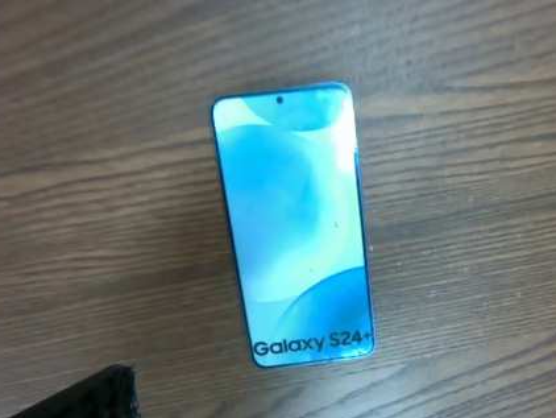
To center the phone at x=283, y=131 on the tool axis, the gripper moves 3.1 cm to the left and 2.3 cm up.
In the gripper's forward direction, the gap from the tips to the phone measures 16.0 cm.
